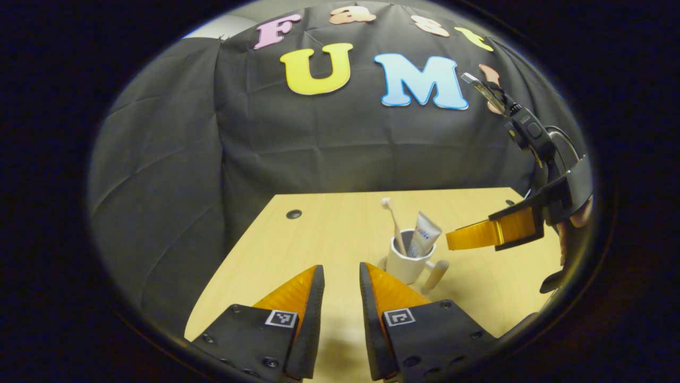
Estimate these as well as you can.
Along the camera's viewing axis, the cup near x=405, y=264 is 257 millimetres out.
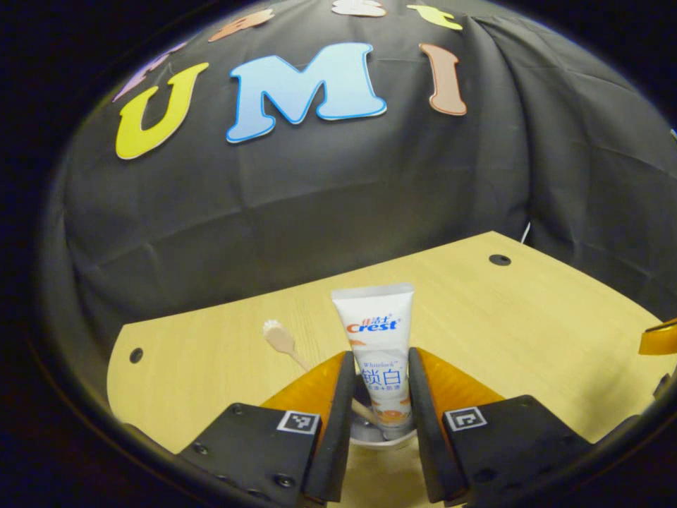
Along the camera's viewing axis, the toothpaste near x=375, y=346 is 103 millimetres out.
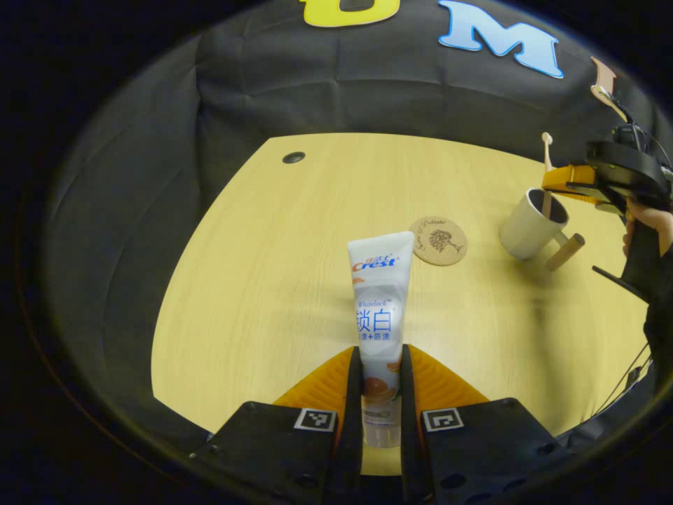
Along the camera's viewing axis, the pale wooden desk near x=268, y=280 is 374 millimetres out.
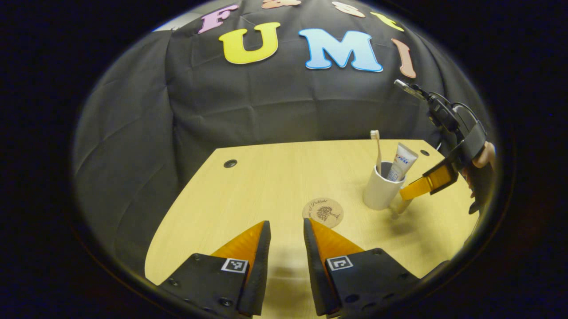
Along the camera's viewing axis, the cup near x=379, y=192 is 277 millimetres out.
